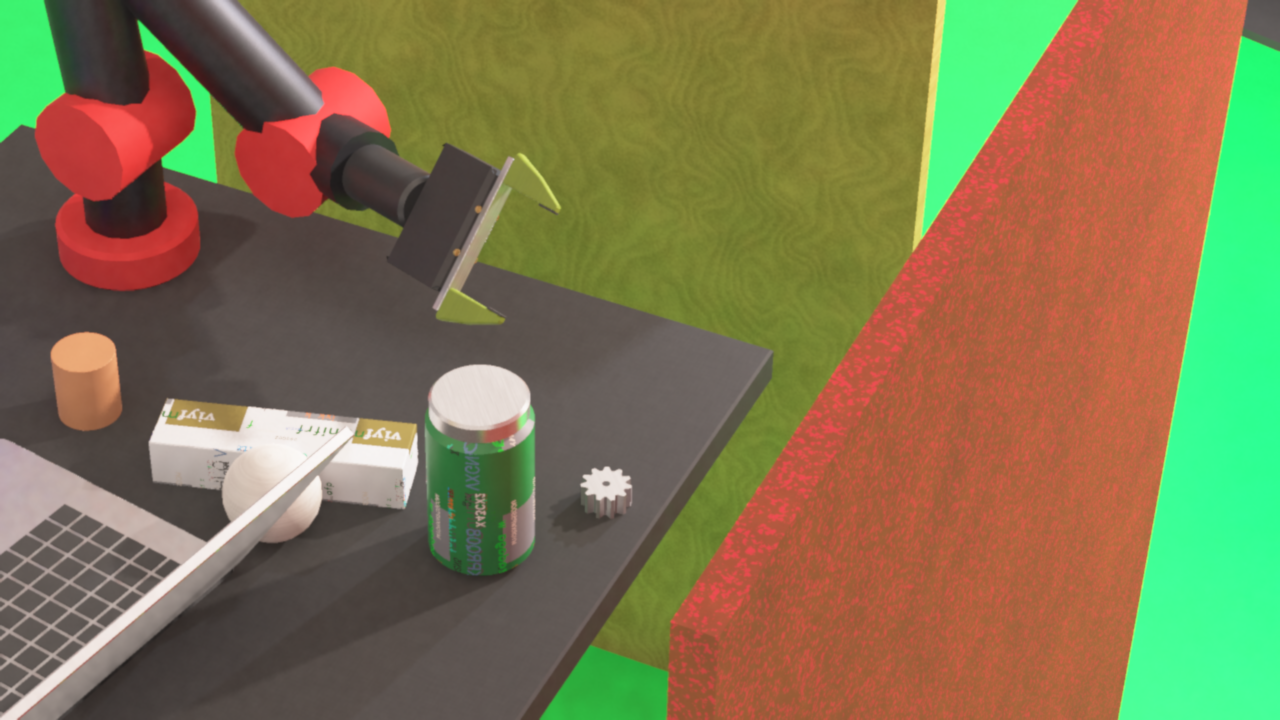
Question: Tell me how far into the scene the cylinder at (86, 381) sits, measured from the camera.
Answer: 2.04 meters

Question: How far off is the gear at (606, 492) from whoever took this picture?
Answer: 2.00 meters

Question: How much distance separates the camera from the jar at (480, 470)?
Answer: 1.89 meters

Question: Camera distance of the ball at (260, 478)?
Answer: 1.94 meters

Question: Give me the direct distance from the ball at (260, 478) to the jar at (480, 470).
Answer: 0.16 meters

